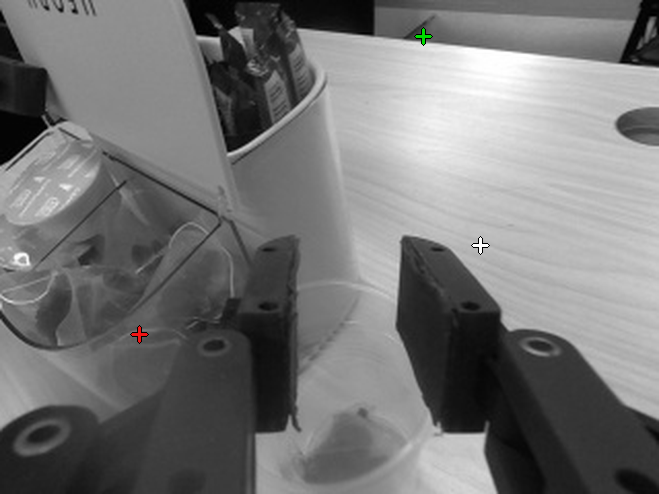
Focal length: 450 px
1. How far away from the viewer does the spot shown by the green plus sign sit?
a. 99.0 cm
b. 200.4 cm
b. 200.4 cm
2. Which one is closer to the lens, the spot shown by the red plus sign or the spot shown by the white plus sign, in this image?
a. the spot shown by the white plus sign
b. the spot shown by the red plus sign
b. the spot shown by the red plus sign
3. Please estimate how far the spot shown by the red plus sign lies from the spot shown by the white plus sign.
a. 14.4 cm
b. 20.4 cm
b. 20.4 cm
